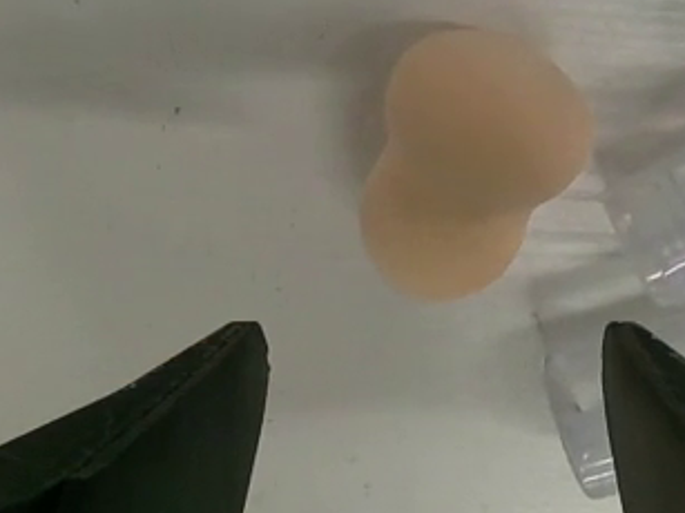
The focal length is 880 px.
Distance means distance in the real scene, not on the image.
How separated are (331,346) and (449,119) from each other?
0.083m

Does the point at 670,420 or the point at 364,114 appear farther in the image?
the point at 364,114

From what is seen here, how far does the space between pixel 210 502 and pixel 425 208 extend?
0.214 ft

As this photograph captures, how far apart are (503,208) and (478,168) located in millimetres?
10

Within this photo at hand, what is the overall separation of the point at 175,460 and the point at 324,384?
0.113 meters

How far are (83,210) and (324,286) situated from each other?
0.056 metres

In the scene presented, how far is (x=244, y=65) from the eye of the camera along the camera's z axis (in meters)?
0.181

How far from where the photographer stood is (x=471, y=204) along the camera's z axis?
15.7 cm

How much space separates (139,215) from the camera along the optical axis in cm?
20.2

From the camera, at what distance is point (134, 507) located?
0.320ft

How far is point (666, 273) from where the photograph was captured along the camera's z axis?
16.3 cm

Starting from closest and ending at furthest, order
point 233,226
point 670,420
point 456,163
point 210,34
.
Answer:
1. point 670,420
2. point 456,163
3. point 210,34
4. point 233,226

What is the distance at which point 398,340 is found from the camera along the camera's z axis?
212mm

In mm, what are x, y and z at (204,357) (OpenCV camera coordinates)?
(-19, 14, 127)

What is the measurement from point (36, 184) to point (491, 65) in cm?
10.7

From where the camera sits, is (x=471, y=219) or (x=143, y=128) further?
(x=143, y=128)

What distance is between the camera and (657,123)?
0.579 feet

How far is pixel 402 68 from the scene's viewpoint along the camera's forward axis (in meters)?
0.155

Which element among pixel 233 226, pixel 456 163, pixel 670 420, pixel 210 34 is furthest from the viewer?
pixel 233 226

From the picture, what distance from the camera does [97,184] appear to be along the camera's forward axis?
0.199 meters

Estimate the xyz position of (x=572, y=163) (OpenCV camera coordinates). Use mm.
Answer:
(42, -17, 156)

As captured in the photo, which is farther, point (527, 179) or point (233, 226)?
point (233, 226)

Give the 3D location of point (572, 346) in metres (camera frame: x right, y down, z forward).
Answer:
(0.053, 0.021, 0.195)
